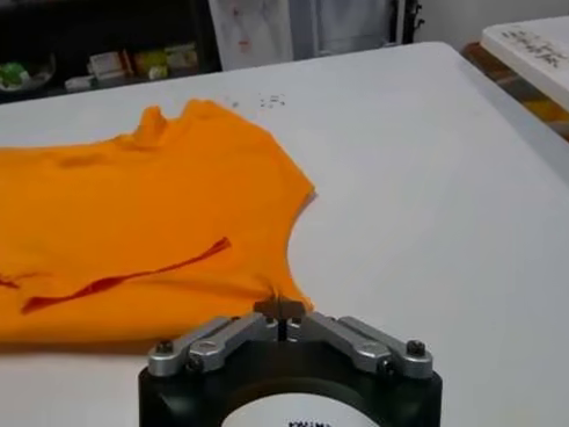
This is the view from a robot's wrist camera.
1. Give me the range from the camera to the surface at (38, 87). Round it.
176 centimeters
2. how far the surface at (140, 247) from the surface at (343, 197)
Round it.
19 centimeters
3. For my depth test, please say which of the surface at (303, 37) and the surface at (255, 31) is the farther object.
the surface at (303, 37)
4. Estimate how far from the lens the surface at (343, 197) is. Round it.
35 centimeters
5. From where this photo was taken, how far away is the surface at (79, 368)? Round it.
25 centimeters
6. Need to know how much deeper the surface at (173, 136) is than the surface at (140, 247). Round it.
16 centimeters
